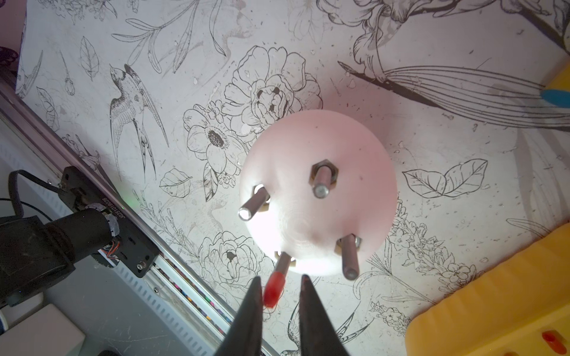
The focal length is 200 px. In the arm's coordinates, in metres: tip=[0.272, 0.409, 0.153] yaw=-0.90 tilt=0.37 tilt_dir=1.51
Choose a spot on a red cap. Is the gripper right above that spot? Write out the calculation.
Red cap: pixel (273, 291)
Spot straight below the gripper: (282, 285)
Offset right in the picture ≈ -0.003 m
Offset up in the picture ≈ -0.002 m
Picture right, in the arm's axes = (cos(yaw), sin(yaw)) = (cos(-0.90), sin(-0.90)) = (0.622, -0.783)
Picture up, in the arm's axes = (-sin(yaw), cos(yaw)) = (0.783, 0.622)
Move = offset right × picture right + offset up × picture up = -0.003 × (0.622, -0.783) + (-0.002) × (0.783, 0.622) = (-0.003, 0.001) m
Goal = tip + move = (0.272, 0.409) + (-0.003, 0.001) = (0.269, 0.410) m
Length of the move = √((-0.003)² + 0.001²) = 0.003 m
Lined up (within 0.02 m)? 0.003 < 0.02, so yes
